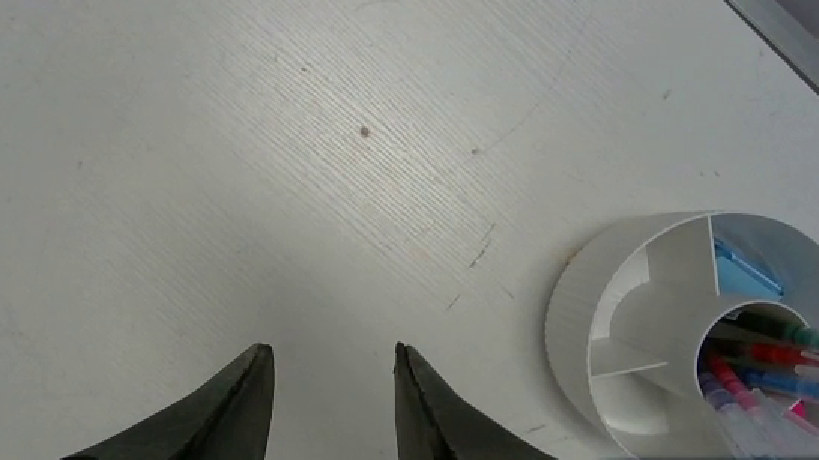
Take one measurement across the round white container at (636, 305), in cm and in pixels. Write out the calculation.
Real size ~ 14.2 cm
Edge pixels: (596, 424), (766, 218)
Size in pixels = sqrt((766 - 596)**2 + (424 - 218)**2) = 267 px
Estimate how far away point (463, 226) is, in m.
0.392
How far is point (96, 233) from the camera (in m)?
0.389
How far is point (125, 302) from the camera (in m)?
0.395
